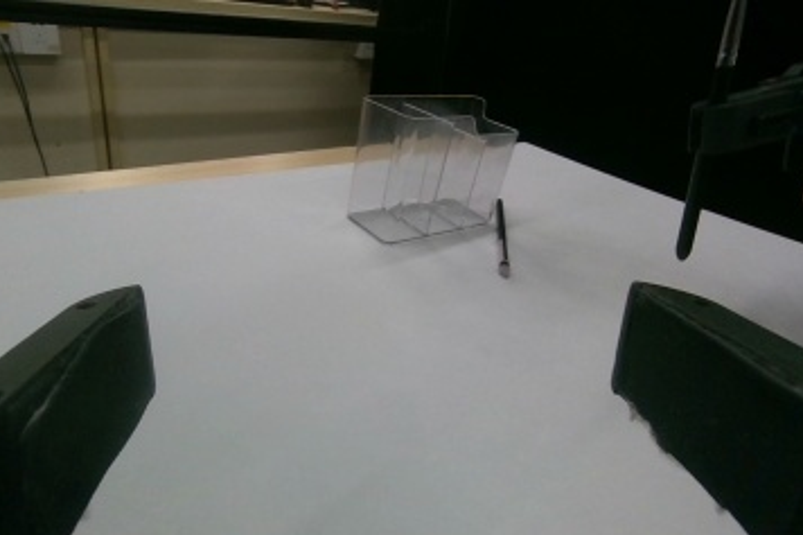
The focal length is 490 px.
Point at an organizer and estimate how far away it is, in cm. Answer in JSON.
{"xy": [434, 152], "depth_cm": 36.1}
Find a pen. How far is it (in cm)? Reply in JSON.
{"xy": [501, 215], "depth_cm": 45.6}
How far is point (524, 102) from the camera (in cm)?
116.3
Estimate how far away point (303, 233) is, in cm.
38.7
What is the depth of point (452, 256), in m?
0.387
